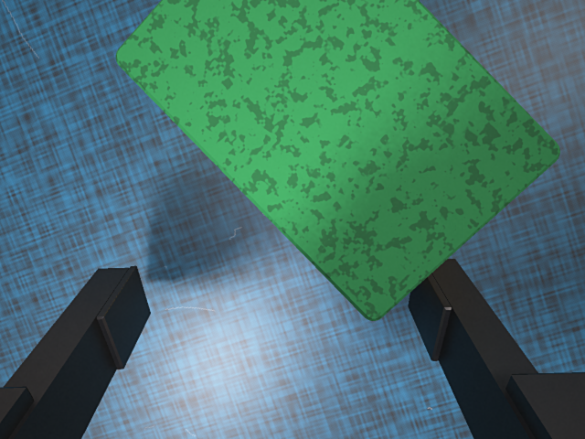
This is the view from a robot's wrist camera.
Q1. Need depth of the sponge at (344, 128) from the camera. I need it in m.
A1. 0.089 m

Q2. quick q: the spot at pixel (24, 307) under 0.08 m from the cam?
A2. no

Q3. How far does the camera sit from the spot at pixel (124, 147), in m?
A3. 0.131 m

